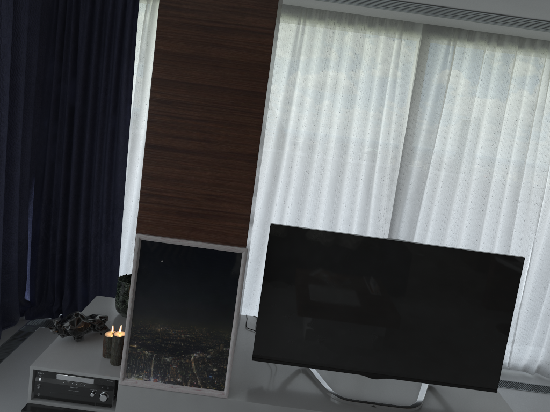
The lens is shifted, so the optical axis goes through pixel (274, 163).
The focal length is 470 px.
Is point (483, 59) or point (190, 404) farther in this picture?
point (483, 59)

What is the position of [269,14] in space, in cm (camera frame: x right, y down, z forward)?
(-2, -63, 200)

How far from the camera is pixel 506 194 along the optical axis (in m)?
3.61

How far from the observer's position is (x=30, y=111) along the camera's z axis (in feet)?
10.9

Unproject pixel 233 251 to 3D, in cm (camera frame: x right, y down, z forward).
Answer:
(-19, 39, 212)

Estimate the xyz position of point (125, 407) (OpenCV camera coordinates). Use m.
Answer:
(-0.68, 1.12, 2.17)

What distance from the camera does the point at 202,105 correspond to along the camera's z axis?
6.72ft

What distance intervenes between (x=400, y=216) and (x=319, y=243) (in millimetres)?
1550

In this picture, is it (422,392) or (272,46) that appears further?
(422,392)

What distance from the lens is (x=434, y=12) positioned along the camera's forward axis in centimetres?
296

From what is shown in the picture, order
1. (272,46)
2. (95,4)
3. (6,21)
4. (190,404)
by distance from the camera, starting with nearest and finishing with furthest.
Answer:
(272,46), (190,404), (6,21), (95,4)

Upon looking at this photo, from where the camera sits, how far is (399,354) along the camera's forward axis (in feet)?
7.68

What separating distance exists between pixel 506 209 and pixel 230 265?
246 centimetres

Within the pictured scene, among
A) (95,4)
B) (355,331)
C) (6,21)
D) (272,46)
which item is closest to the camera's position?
(272,46)

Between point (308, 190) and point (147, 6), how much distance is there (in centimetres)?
179

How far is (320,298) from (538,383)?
2.50m

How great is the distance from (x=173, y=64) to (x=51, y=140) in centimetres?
191

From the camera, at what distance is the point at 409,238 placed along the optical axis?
3.59 metres

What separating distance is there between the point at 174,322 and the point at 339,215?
1815mm

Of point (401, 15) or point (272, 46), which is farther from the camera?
point (401, 15)

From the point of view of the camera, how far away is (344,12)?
332 cm

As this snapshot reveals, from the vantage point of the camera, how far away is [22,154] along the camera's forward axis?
333 centimetres

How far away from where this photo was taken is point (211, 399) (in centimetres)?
216
